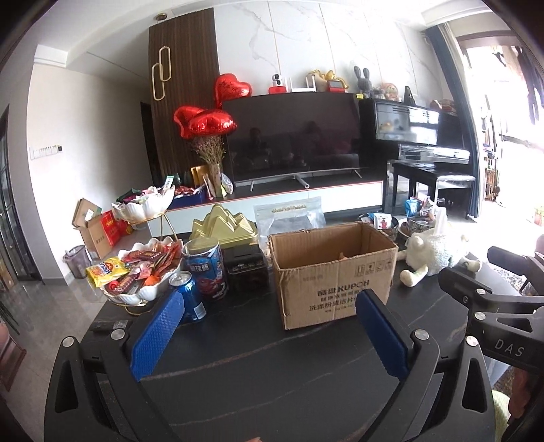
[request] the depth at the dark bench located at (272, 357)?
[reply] 340 millimeters.
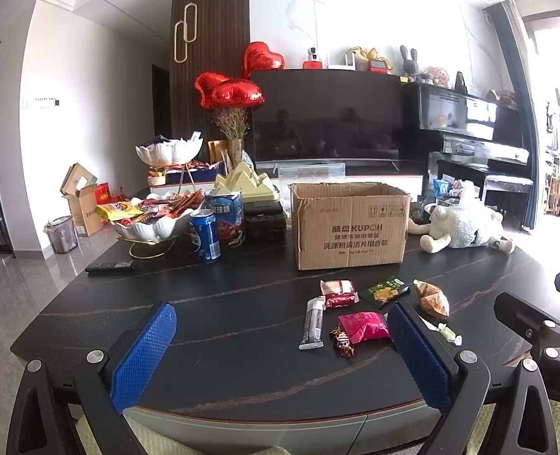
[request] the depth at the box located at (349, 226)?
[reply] 485 millimeters.
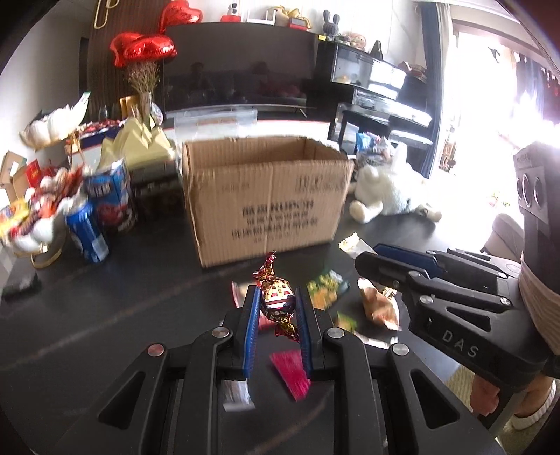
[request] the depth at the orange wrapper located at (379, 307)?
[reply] 252 millimeters.
